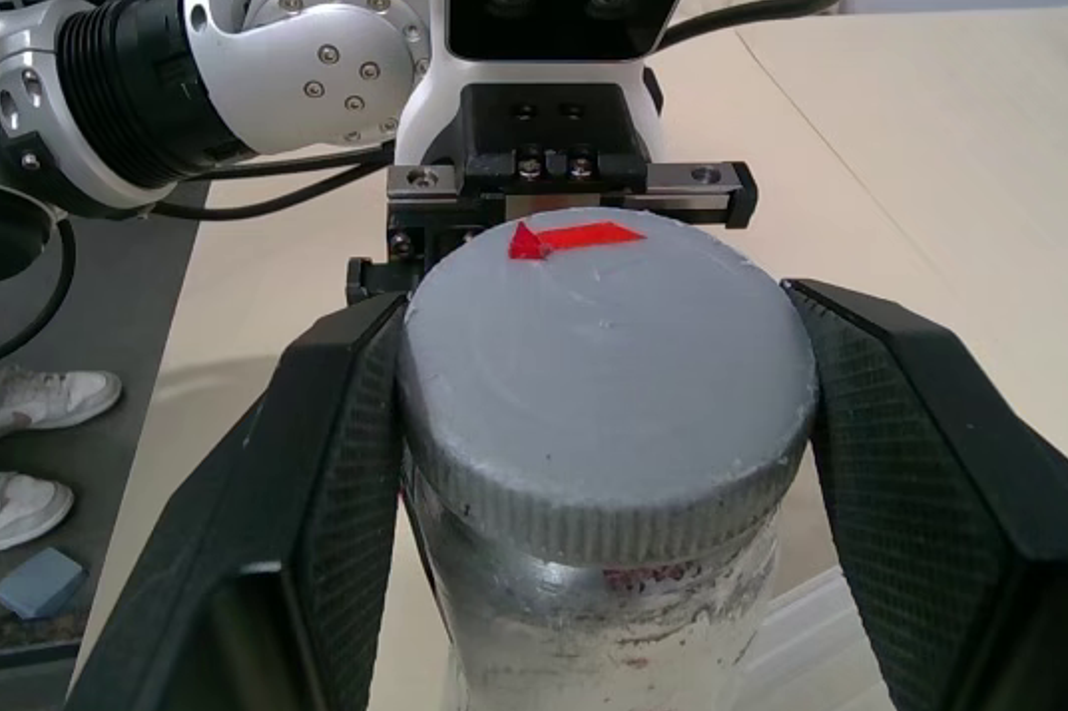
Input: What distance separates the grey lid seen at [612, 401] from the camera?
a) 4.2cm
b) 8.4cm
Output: b)
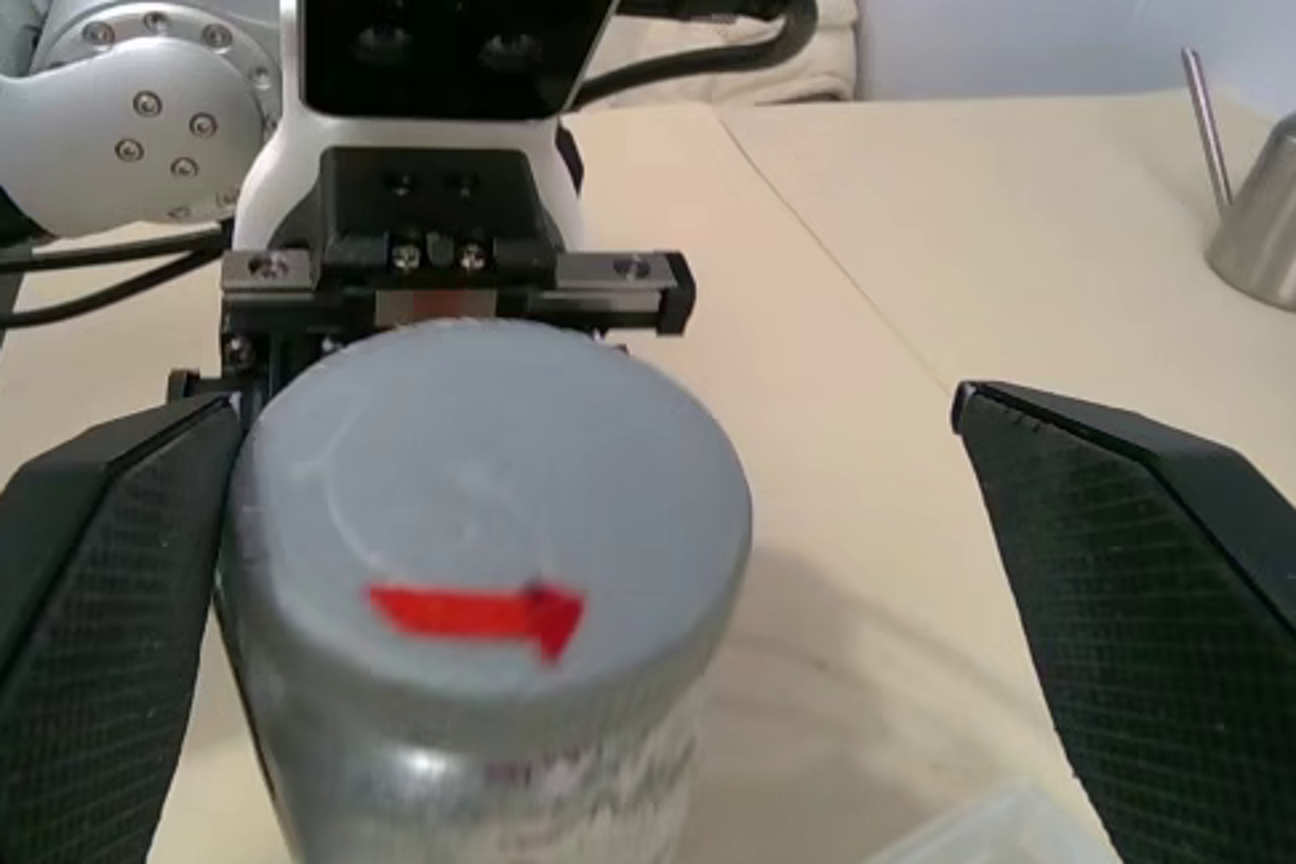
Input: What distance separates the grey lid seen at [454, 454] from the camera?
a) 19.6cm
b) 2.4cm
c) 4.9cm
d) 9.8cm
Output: d)
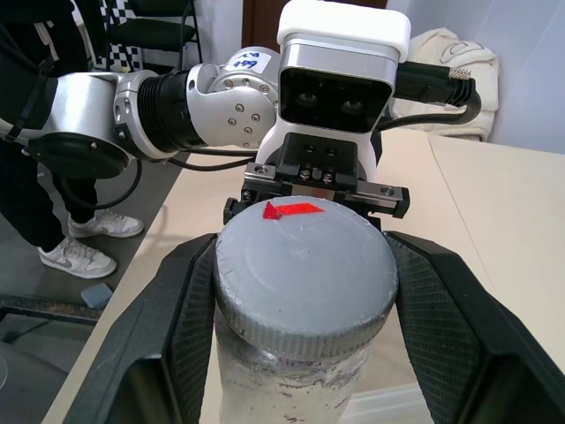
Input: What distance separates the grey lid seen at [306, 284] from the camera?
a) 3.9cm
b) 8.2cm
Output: b)
